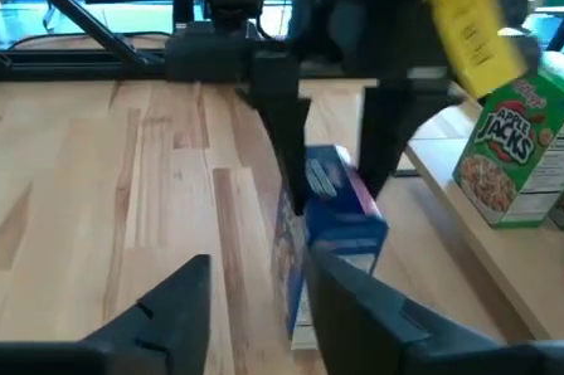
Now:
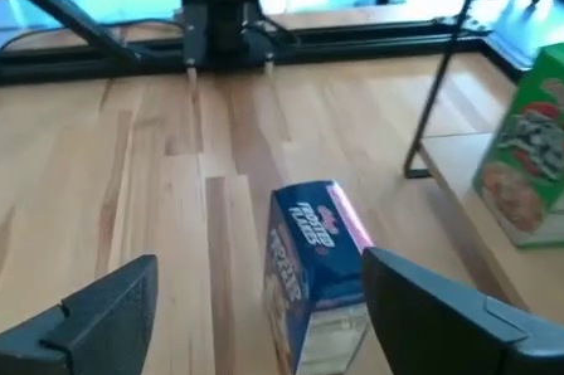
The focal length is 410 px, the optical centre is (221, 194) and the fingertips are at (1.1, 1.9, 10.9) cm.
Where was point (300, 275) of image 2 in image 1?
[303, 225]
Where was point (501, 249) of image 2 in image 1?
[479, 228]
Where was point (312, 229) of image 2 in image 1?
[318, 180]
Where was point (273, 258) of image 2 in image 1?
[283, 220]
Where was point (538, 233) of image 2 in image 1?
[509, 212]
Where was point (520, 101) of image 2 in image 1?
[494, 101]
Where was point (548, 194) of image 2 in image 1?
[518, 177]
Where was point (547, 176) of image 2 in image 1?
[516, 162]
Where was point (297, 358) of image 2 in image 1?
[294, 317]
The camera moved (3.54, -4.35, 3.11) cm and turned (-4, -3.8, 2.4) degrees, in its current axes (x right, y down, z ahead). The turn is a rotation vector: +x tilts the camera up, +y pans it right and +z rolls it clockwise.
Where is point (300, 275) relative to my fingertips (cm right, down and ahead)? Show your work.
In image 1: (303, 225)
Lens distortion: small
Without the rotation = (303, 225) rotated by (4, 3.8, -2.4) degrees = (332, 192)
Shift in y = 192 − 275 = -83 px
Pixels from centre = 192 − 194 = -2 px
Depth = (focal length × move down − pixels from centre × move ahead) / shift = (410 × (-4.35) − (-2) × 3.11) / (-83) = (-1783.5 − (-6.22)) / (-83) = -1777.28 / (-83) = 21.4 cm
Right of the camera = (x − centre x) × depth / focal length = (300 − 221) × 21.4 / 410 = 4.1 cm
Down from the camera = (y − centre y) × depth / focal length = (275 − 194) × 21.4 / 410 = 4.2 cm
From the fingertips = (right, down, depth) − fingertips = (4.1, 4.2, 21.4) − (1.1, 1.9, 10.9) = (3.0, 2.3, 10.5) cm
Between the fingers? no
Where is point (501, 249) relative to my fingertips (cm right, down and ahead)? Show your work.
In image 1: (479, 228)
Lens distortion: small
Without the rotation = (479, 228) rotated by (4, 3.8, -2.4) degrees = (519, 188)
Shift in y = 188 − 249 = -61 px
Pixels from centre = 188 − 194 = -6 px
Depth = (focal length × move down − pixels from centre × move ahead) / shift = (410 × (-4.35) − (-6) × 3.11) / (-61) = (-1783.5 − (-18.66)) / (-61) = -1764.84 / (-61) = 28.9 cm
Right of the camera ≈ 20.0 cm
Down from the camera ≈ 4.0 cm
From the fingertips = (right, down, depth) − fingertips = (20.0, 4.0, 28.9) − (1.1, 1.9, 10.9) = (18.9, 2.1, 18.0) cm
Between the fingers? no
